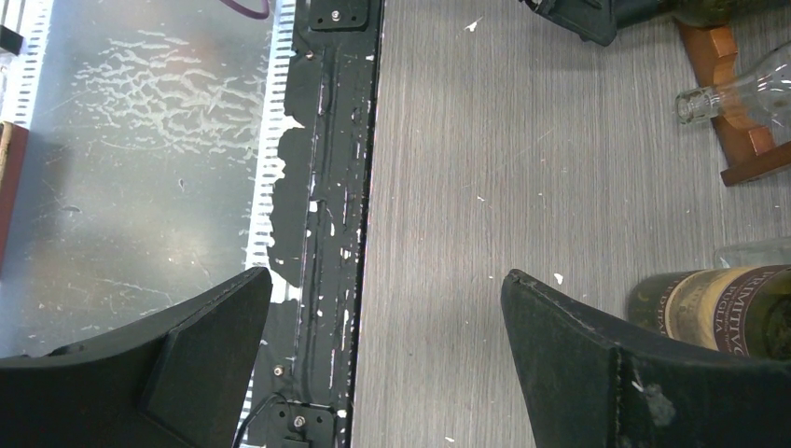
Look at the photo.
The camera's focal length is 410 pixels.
1. Measured only along the gripper's pointing direction, how far away from the fingertips is the wine bottle near 717,308?
roughly 2.8 cm
2. Which way is the wine bottle near 717,308, left or right of the gripper jaws?
right
